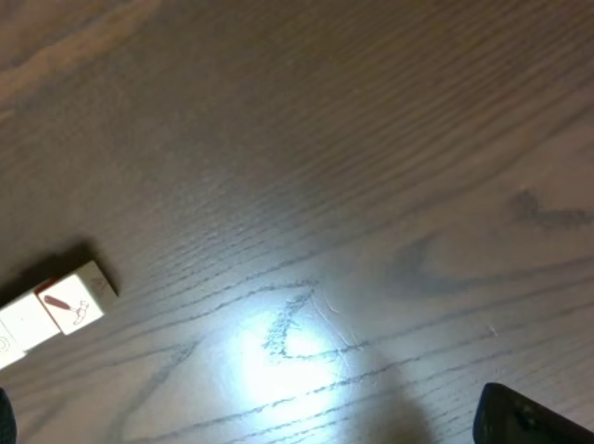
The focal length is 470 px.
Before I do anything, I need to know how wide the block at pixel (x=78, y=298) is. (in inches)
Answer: 1.4 inches.
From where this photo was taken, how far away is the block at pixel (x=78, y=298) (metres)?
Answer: 0.274 metres.
